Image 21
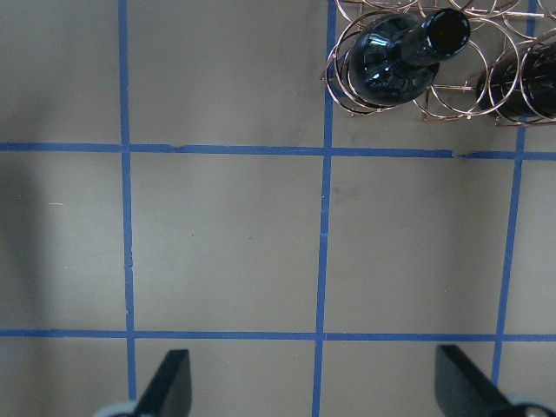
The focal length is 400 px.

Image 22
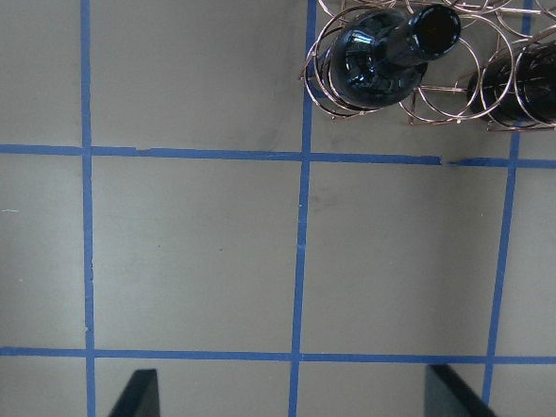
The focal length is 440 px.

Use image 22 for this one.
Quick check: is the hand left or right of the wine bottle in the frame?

left

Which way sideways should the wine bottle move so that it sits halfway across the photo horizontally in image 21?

left

